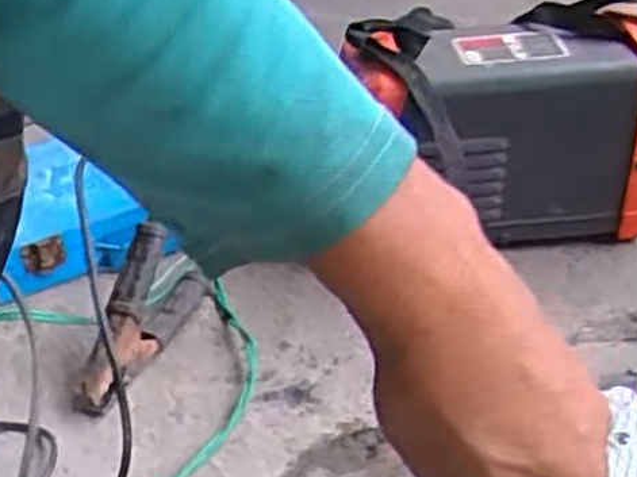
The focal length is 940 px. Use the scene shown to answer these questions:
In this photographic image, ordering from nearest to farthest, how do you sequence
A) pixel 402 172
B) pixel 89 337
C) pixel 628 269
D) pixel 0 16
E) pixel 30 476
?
1. pixel 0 16
2. pixel 402 172
3. pixel 30 476
4. pixel 89 337
5. pixel 628 269

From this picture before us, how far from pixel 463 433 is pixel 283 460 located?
0.311 m

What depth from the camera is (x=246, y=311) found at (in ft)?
2.399

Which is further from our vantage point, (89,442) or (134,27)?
(89,442)

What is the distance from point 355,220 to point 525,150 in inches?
17.85

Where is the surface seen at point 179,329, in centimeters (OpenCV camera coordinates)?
(-10.6, 6.9, 70.8)

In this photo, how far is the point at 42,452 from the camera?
61.6cm

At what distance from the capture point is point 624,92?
716mm

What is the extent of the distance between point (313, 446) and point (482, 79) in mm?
296

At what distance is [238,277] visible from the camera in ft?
2.545

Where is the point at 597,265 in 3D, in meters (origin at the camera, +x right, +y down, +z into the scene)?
(0.224, 0.021, 0.772)

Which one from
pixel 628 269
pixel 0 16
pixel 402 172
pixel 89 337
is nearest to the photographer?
pixel 0 16

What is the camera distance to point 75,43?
27.5 cm

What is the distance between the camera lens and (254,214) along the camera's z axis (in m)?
0.302

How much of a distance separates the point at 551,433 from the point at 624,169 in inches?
18.58

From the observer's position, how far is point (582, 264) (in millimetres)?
775

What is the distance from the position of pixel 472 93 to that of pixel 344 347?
0.688ft

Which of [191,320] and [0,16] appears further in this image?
[191,320]

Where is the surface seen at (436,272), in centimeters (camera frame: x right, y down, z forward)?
(3.8, 1.1, 30.8)

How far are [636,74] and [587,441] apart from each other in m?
0.449

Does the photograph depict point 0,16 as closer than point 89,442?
Yes

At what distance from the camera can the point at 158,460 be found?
24.05 inches

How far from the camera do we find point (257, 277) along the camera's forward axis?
77.3 centimetres
